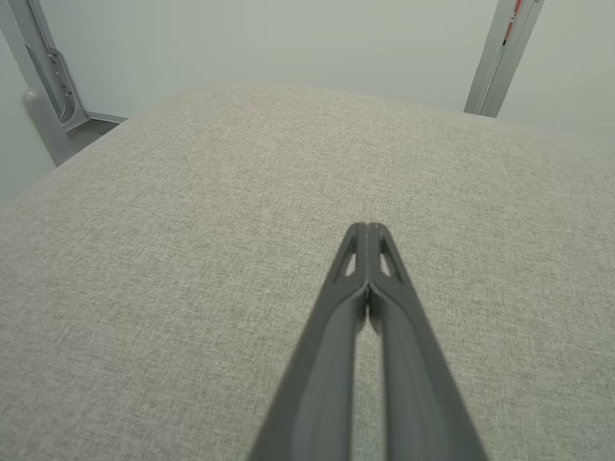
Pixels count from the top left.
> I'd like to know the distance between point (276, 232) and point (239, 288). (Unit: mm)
About 46 millimetres.
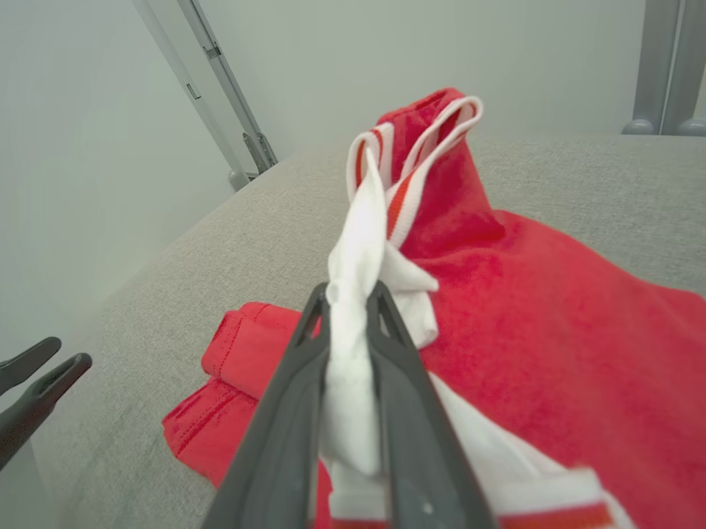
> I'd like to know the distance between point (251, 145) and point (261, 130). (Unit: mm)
About 60 millimetres.
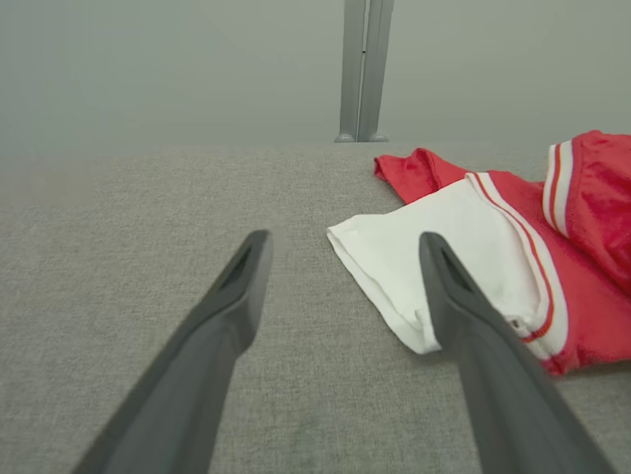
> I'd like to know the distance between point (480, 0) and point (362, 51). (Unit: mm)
About 199 millimetres.
